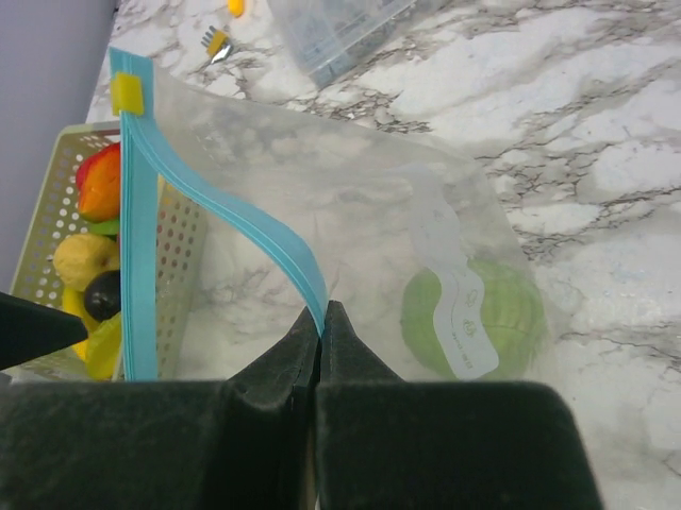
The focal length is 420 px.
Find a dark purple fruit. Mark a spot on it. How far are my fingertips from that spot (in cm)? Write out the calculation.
Where the fingertips would meet: at (326, 312), depth ≈ 14.9 cm
Dark purple fruit: at (102, 292), depth ≈ 45.4 cm
Ahead = object depth − fingertip depth = 45.4 − 14.9 = 30.5 cm
Right of the fingertips ≈ -25.8 cm
Down from the fingertips ≈ 1.9 cm
Distance = √(ahead² + right² + down²) = √(30.5² + (-25.8)² + 1.9²) = 40.0 cm
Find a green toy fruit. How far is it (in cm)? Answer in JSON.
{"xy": [512, 312], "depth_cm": 32.7}
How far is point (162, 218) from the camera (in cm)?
41.8
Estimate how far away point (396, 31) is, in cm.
43.9
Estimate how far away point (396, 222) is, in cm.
39.0
